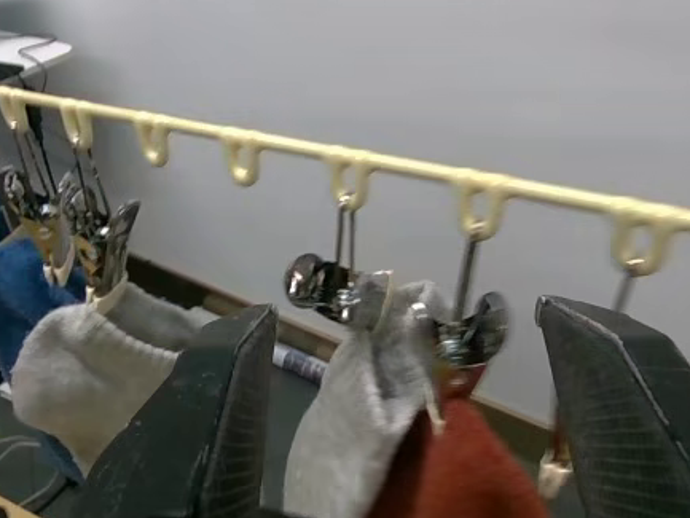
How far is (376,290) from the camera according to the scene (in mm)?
184

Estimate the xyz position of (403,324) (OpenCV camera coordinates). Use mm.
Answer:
(17, 19, 183)

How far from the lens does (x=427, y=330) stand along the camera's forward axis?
7.05 inches

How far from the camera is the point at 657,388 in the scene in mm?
70

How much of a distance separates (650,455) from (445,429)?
0.111 m

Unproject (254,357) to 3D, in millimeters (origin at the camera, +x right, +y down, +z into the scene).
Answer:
(-12, 13, 85)

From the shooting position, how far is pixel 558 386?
0.101 m

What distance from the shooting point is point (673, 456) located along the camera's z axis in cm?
6.4

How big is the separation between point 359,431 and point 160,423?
0.413 feet

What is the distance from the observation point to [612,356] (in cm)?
7.8

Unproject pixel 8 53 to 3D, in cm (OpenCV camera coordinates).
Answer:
(-55.4, -33.9, 101.8)

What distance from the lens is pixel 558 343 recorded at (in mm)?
100

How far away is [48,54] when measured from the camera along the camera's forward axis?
1.012 metres

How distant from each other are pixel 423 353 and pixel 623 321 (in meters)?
0.096

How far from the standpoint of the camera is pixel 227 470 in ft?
0.226

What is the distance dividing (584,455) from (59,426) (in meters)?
0.240
